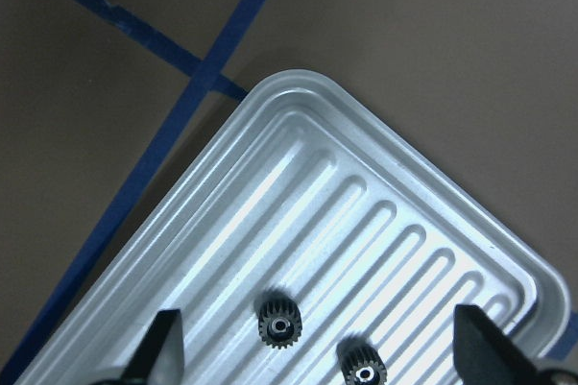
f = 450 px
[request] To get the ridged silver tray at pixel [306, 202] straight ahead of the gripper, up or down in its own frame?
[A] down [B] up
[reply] B
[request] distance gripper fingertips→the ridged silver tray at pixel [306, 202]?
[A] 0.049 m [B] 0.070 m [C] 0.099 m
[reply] B
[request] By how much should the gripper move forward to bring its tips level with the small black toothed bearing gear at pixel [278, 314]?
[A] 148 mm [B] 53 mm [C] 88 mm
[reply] B
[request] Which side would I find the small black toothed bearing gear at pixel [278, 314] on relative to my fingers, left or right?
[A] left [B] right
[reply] A
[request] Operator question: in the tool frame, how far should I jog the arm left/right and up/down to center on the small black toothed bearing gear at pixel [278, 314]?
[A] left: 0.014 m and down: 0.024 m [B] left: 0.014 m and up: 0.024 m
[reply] A
